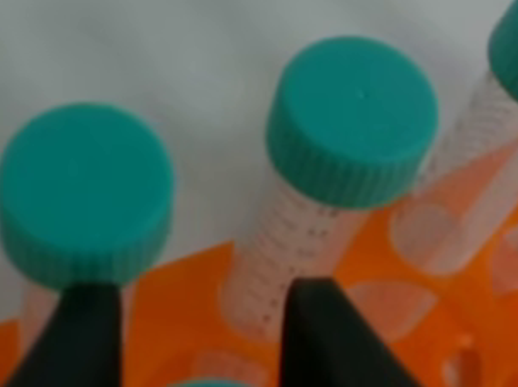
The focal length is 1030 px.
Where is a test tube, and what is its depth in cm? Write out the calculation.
Pixel: (85, 175)
Opposite edges: (0, 237), (170, 205)
Span in the image = sqrt((170 - 0)**2 + (237 - 205)**2) = 173 px
Real span ~ 2.0 cm
Depth = focal length * real span / span in the image = 1030 * 2.0 / 173 = 11.9 cm
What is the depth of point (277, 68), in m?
0.29
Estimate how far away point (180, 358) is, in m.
0.18
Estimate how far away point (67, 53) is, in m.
0.28
